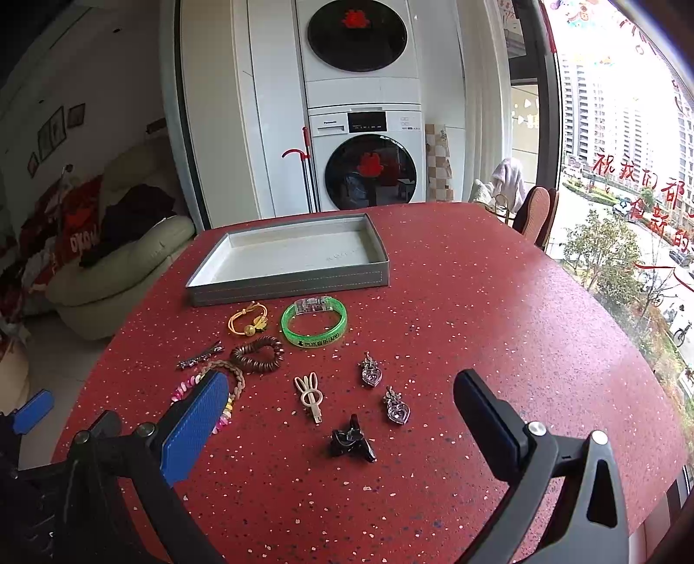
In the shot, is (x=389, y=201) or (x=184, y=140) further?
(x=389, y=201)

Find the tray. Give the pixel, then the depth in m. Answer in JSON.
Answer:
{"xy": [286, 284], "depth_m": 0.346}

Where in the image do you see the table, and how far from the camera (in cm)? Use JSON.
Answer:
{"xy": [477, 304], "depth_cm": 30.4}

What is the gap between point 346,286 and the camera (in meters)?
0.352

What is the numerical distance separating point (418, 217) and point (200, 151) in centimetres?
100.6

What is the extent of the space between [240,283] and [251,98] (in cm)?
122.8

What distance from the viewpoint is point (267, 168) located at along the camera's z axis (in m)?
1.309

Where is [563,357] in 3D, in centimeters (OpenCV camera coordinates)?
(24.6, 6.8, 21.1)

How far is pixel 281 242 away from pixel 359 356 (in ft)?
1.087

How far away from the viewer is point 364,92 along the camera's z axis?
1.048 m

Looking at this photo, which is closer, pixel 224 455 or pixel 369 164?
pixel 224 455

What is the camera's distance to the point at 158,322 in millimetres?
343

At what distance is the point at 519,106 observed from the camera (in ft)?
2.811

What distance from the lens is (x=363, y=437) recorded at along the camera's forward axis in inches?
6.84

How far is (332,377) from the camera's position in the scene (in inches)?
9.53

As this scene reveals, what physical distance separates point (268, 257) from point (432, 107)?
56.44 inches

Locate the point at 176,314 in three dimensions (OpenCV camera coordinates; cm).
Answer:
(-25.1, 2.9, 35.3)

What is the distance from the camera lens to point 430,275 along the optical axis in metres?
0.368

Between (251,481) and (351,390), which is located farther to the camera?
(351,390)
